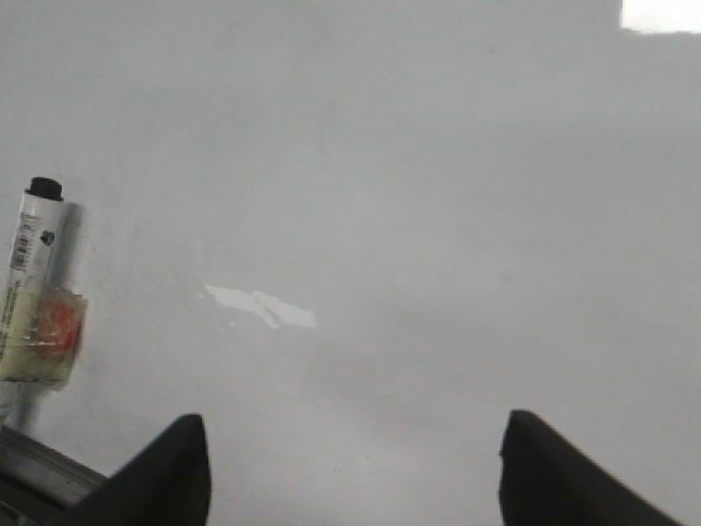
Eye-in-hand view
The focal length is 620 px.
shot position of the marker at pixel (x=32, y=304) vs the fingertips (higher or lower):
higher
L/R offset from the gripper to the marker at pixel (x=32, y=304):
6 inches left
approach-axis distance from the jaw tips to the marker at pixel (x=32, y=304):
7 inches
